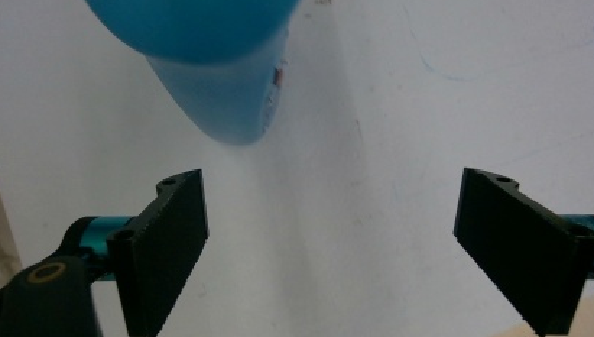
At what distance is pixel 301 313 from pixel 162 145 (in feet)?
0.496

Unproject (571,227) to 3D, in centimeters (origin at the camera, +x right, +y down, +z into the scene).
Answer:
(5.9, 1.3, 6.8)

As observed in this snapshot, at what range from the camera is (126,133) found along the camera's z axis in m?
0.209

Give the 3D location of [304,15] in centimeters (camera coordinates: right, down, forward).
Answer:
(0.5, -11.2, 22.7)

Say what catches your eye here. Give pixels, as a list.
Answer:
- bottle [208, 58]

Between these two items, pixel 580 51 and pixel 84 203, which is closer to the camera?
pixel 84 203

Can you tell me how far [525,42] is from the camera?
0.251m

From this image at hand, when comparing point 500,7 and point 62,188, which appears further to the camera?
point 500,7

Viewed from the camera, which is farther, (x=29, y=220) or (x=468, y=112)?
(x=468, y=112)

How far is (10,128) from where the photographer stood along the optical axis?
20.0cm

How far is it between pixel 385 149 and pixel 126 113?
18.3 centimetres

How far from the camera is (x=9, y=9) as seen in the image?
0.201m

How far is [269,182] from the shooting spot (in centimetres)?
22.1

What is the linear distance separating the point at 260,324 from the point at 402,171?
14.9 cm

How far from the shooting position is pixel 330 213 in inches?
8.91

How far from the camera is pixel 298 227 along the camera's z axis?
0.223m

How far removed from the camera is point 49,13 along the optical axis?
0.204 metres

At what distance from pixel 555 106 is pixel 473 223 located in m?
0.227
